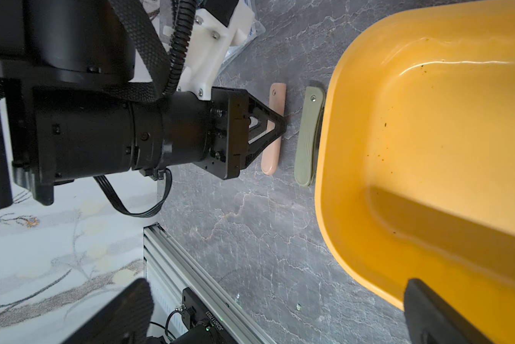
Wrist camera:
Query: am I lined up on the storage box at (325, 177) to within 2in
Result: Yes
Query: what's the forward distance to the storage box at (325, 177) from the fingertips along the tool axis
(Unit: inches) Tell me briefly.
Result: About 4.0in.
